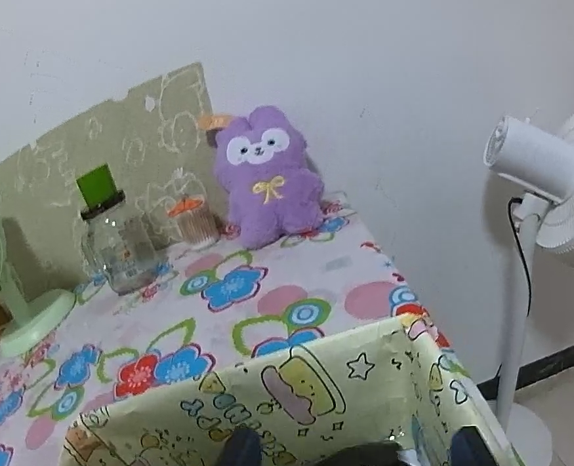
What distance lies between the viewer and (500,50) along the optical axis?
2.040ft

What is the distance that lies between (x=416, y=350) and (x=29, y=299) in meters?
0.79

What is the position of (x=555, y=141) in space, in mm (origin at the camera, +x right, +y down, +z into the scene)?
(396, -166, 515)

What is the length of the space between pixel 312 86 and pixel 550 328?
0.84m

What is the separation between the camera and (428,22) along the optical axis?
60.3 centimetres

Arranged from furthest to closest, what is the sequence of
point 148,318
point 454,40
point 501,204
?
point 501,204 → point 454,40 → point 148,318

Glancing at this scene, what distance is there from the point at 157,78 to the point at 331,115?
29.1cm

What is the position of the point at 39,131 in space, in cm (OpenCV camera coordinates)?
(-43.3, -20.3, 60.2)

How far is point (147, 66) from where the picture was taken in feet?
1.95

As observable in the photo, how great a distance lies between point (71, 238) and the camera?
67.6 cm

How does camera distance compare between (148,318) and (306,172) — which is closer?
(148,318)

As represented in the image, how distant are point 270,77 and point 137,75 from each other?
215 millimetres

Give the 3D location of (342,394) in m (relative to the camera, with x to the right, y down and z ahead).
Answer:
(0.026, 0.079, 0.186)

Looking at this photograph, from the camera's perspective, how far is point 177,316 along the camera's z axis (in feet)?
1.50

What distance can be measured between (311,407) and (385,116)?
575mm

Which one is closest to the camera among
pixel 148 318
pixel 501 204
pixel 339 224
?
pixel 148 318

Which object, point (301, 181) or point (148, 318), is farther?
point (301, 181)

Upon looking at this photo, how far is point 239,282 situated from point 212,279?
48 mm

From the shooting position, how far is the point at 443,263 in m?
0.77

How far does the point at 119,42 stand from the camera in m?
0.57

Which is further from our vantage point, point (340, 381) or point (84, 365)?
point (84, 365)

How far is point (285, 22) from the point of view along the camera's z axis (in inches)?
23.31

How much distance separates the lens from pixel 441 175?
0.70 m
